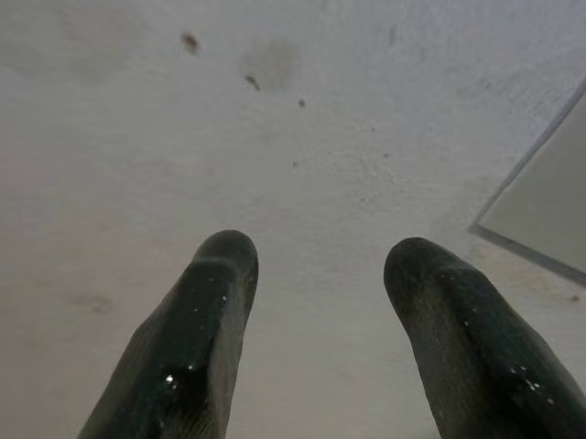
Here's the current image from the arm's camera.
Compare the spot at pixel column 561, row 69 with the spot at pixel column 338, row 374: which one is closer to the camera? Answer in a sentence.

Depth-wise, of the spot at pixel column 561, row 69 and the spot at pixel column 338, row 374, the nearer is the spot at pixel column 561, row 69.

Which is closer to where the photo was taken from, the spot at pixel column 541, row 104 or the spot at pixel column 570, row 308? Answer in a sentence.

From the camera's viewpoint, the closer of the spot at pixel column 541, row 104 and the spot at pixel column 570, row 308 is the spot at pixel column 541, row 104.

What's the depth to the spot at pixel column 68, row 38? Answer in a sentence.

In camera coordinates, the spot at pixel column 68, row 38 has a depth of 19.8 cm.

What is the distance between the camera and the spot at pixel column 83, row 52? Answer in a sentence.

The z-distance from the camera to the spot at pixel column 83, row 52 is 20.1 cm.

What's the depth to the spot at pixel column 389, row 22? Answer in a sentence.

The range from the camera to the spot at pixel column 389, row 22 is 18.9 cm.

